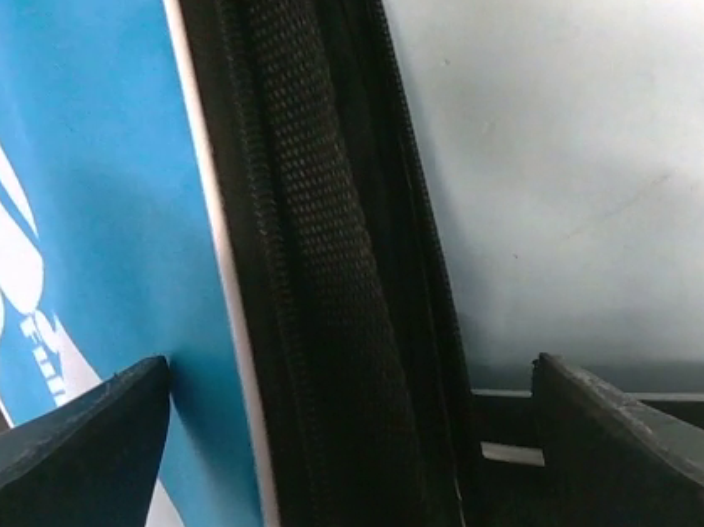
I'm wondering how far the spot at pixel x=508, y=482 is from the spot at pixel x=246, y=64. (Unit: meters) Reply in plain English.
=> The segment joining the spot at pixel x=246, y=64 and the spot at pixel x=508, y=482 has a length of 0.109 m.
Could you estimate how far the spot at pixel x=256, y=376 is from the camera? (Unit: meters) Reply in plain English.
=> From where the picture was taken, the spot at pixel x=256, y=376 is about 0.118 m away.
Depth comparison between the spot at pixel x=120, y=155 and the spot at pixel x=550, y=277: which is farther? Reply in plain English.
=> Of the spot at pixel x=120, y=155 and the spot at pixel x=550, y=277, the more remote from the camera is the spot at pixel x=550, y=277.
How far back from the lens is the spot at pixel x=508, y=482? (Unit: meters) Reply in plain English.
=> Measured from the camera, the spot at pixel x=508, y=482 is 0.153 m away.
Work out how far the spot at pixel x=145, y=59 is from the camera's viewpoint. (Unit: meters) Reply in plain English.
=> The spot at pixel x=145, y=59 sits 0.119 m from the camera.
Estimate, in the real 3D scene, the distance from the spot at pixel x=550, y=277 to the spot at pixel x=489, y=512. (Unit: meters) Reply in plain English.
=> The spot at pixel x=489, y=512 lies at a distance from the spot at pixel x=550, y=277 of about 0.059 m.
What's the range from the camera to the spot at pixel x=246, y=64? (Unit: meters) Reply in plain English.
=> Looking through the camera, the spot at pixel x=246, y=64 is about 0.116 m away.
